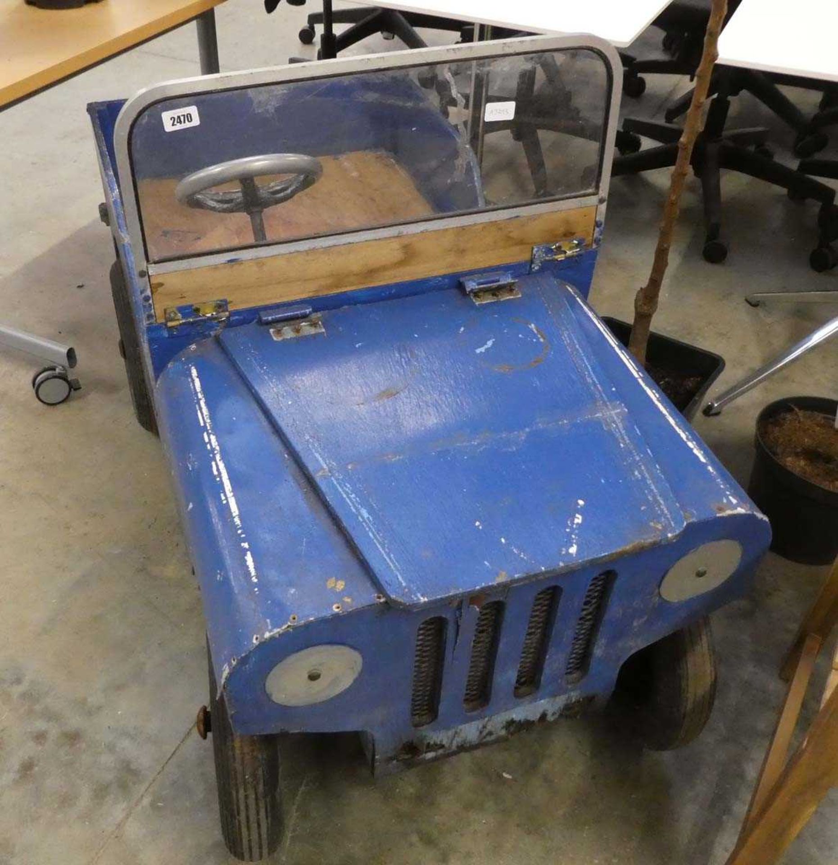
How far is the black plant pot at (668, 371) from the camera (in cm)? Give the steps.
Edge pixels: (604, 316), (692, 419)
Real size ≈ 37.8 cm
Size in the image = √((692 - 604)² + (419 - 316)²) = 135 px
Focal length ≈ 870 px
Distance from the camera = focal length · real size / size in the image = 870 · 37.8 / 135 = 243.6 cm
